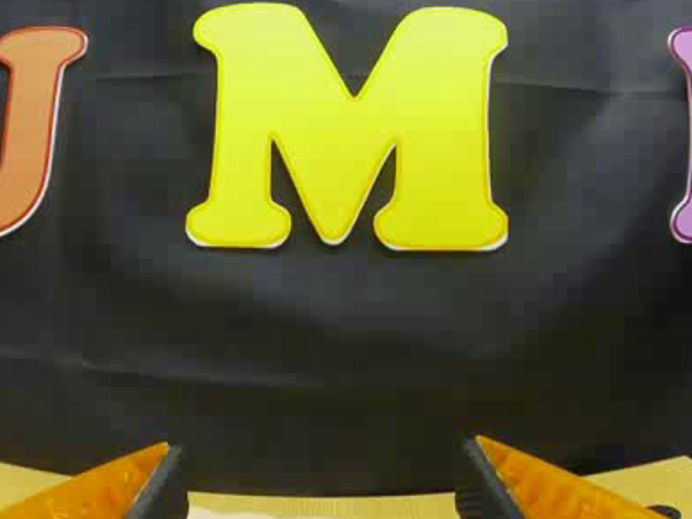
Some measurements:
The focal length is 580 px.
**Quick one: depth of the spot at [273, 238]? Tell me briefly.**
51.9 centimetres or so.

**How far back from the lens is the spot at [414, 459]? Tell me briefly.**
Depth: 55.6 centimetres.

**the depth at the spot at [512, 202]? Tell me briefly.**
52.9 centimetres from the camera.

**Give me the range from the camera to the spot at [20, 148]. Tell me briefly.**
The spot at [20, 148] sits about 50.2 centimetres away.

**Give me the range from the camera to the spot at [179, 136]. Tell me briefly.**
Close to 50.9 centimetres.

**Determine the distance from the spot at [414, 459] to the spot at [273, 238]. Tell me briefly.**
Around 29.7 centimetres, point to point.

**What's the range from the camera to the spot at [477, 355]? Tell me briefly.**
Estimated at 54.2 centimetres.

